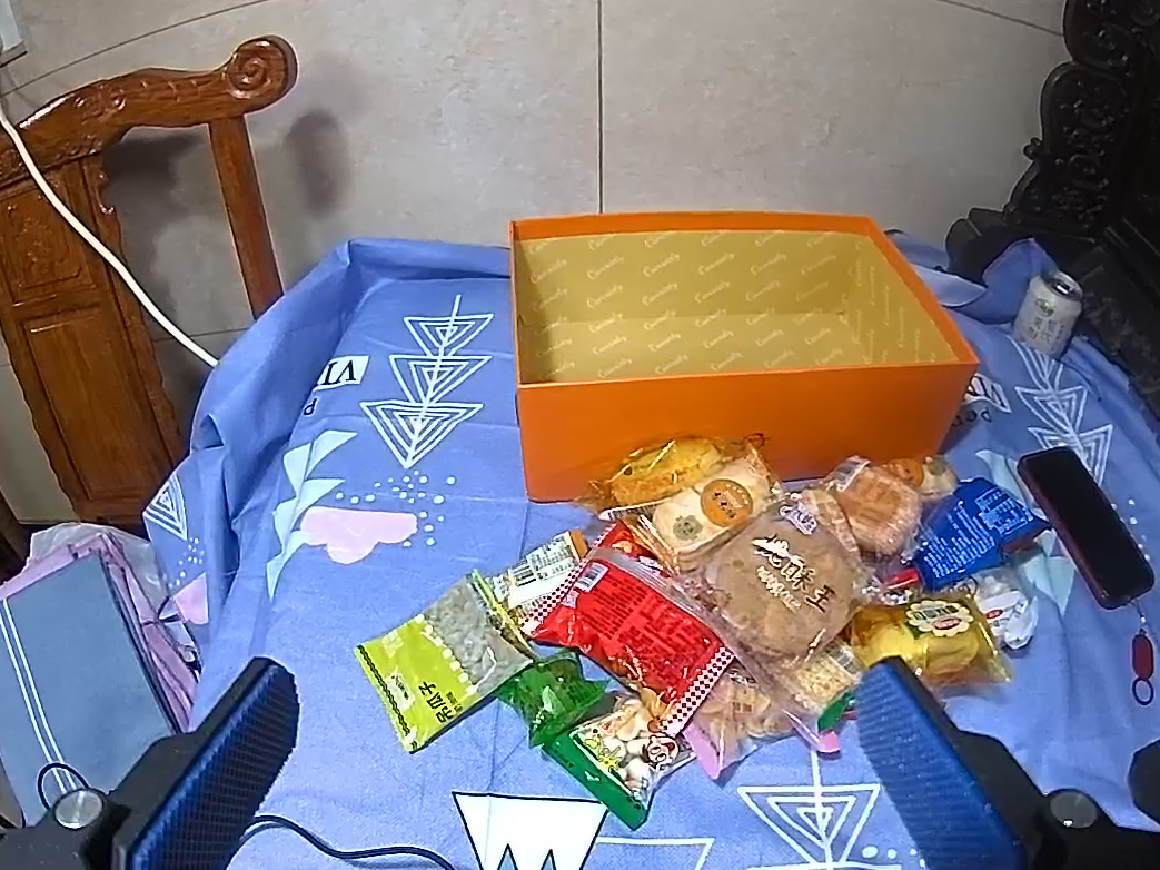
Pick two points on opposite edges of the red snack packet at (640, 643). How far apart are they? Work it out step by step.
True size: about 10.7 cm
Edges: (566, 586), (706, 694)
Size in the image = sqrt((706 - 566)^2 + (694 - 586)^2) = 177 px
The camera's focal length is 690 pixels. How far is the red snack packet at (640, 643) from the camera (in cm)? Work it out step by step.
Depth = focal length * true size / size in the image = 690 * 10.7 / 177 = 41.7 cm
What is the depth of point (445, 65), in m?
0.563
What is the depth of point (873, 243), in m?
0.569
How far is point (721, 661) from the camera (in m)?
0.379
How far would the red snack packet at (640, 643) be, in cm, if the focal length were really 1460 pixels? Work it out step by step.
Depth = focal length * true size / size in the image = 1460 * 10.7 / 177 = 88.3 cm
